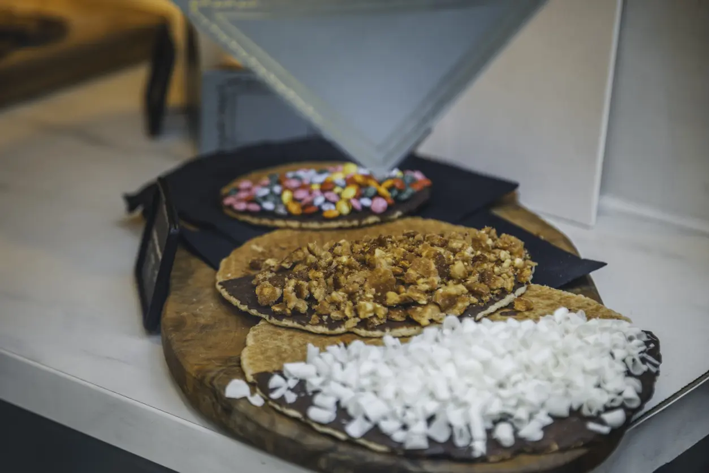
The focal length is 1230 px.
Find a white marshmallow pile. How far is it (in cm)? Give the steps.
Pixel: (476, 379)
Opposite edges: (271, 396), (657, 365)
Size in pixels = √((657 − 271)² + (396 − 365)²) = 387 px
Real size ≈ 18.0 cm
Depth = focal length × real size ÷ size in pixels = 1230 × 18.0 ÷ 387 = 57.2 cm
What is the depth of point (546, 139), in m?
0.785
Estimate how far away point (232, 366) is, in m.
0.604
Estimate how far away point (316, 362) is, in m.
0.587
